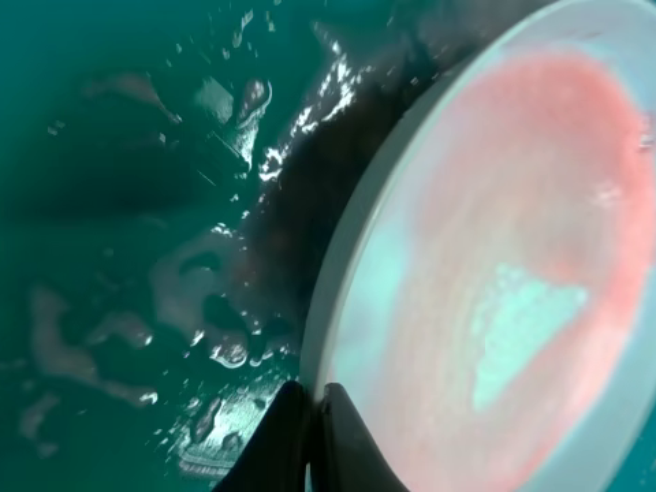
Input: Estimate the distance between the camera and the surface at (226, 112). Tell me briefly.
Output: It's about 13.6 cm away.
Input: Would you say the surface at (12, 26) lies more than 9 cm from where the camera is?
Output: Yes
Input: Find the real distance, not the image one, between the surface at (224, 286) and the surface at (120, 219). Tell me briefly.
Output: Best guess: 3.9 cm.
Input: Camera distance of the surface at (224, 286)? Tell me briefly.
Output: Approximately 14.7 cm.
